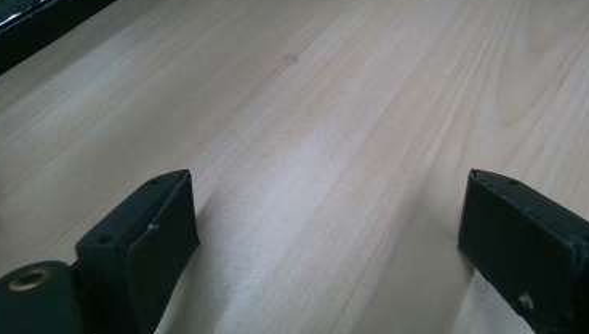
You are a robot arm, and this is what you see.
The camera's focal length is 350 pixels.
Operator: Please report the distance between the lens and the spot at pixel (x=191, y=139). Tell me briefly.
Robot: The spot at pixel (x=191, y=139) sits 4.7 inches from the camera.
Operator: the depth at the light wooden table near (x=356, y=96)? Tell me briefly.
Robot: The estimated depth of the light wooden table near (x=356, y=96) from the camera is 5.1 inches.
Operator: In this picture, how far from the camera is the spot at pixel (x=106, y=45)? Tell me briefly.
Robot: The depth of the spot at pixel (x=106, y=45) is 5.6 inches.
